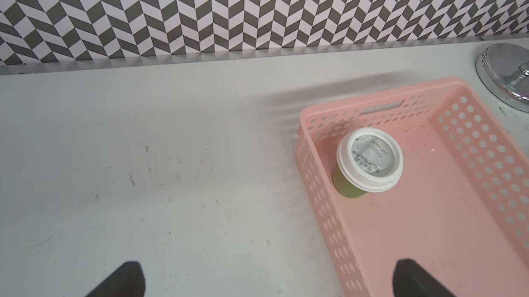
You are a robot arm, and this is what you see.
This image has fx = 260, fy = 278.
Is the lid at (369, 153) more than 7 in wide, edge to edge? no
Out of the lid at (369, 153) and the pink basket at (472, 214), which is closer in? the lid
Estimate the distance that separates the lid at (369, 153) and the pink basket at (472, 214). 189 mm
